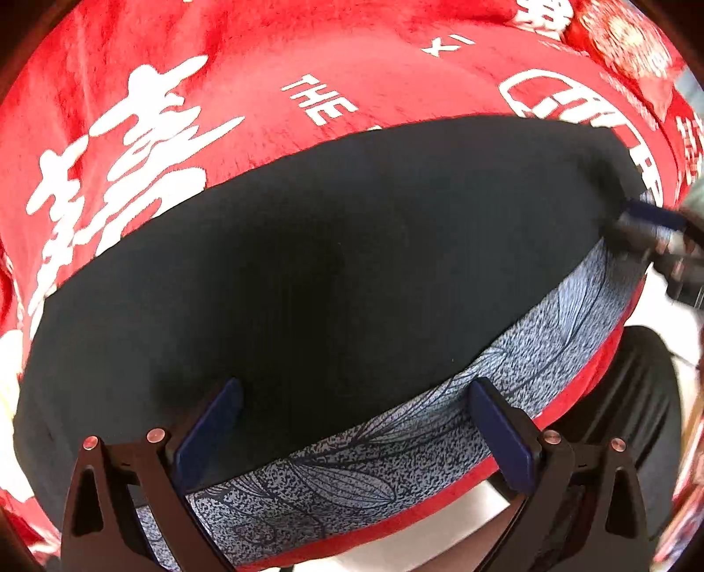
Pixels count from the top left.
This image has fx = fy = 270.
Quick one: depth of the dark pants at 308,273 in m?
0.114 metres.

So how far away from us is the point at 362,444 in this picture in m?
0.100 metres.

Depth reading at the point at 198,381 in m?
0.103 metres.

